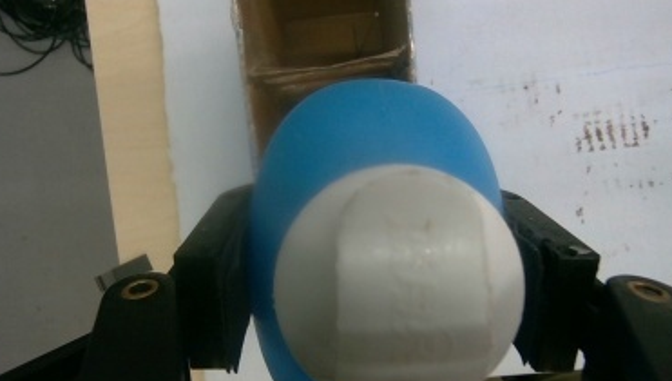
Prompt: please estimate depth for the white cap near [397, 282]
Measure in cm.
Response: The depth is 5.8 cm.

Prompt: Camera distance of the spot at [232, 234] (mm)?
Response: Roughly 82 mm.

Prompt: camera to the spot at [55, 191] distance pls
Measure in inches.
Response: Its depth is about 44.3 in.

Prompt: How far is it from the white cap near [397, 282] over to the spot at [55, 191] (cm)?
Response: ~135.3 cm

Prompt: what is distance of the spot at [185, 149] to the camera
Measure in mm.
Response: The depth is 420 mm.

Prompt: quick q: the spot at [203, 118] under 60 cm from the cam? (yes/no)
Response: yes

